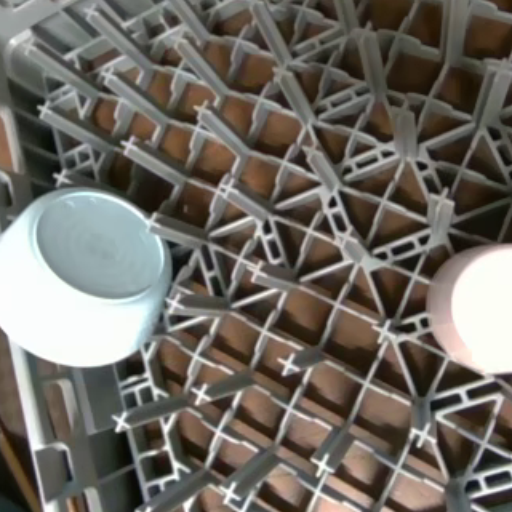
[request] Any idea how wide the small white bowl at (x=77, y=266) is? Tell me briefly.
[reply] Maybe 0.103 metres.
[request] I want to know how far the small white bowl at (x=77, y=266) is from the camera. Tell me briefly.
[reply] 0.298 metres.
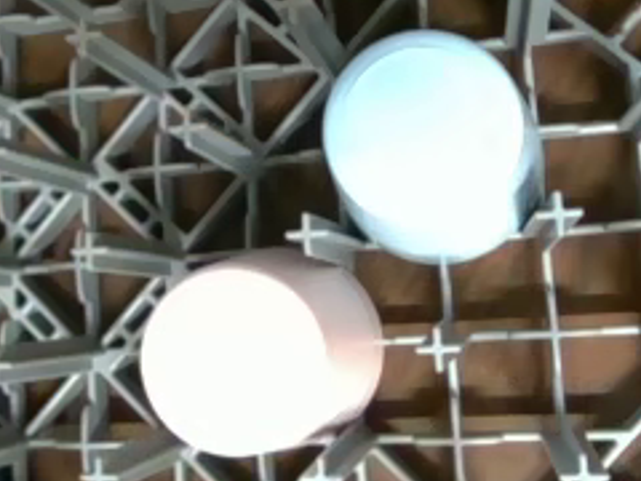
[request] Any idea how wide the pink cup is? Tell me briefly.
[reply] Maybe 0.081 metres.
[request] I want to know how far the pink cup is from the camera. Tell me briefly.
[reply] 0.260 metres.
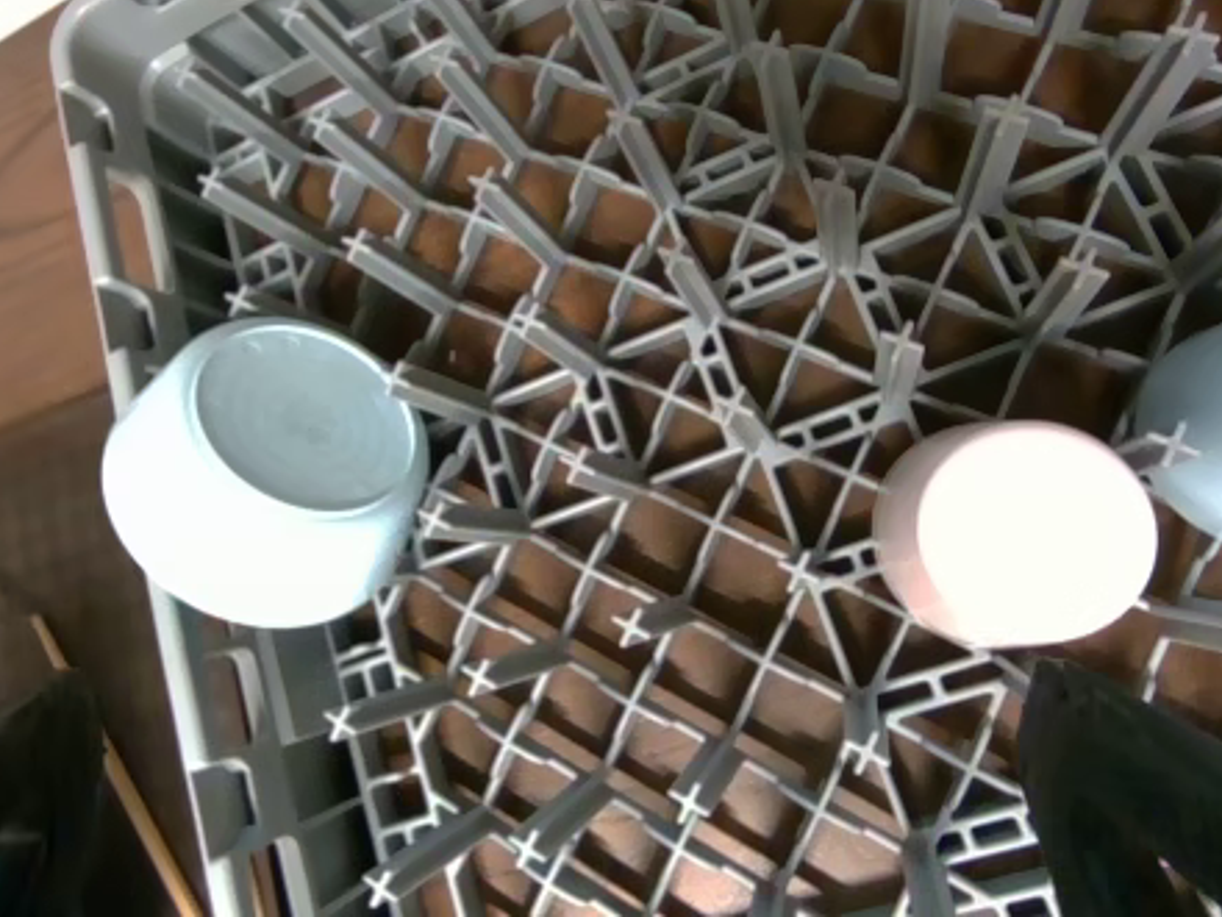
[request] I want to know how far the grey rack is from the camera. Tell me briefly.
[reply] 0.371 metres.
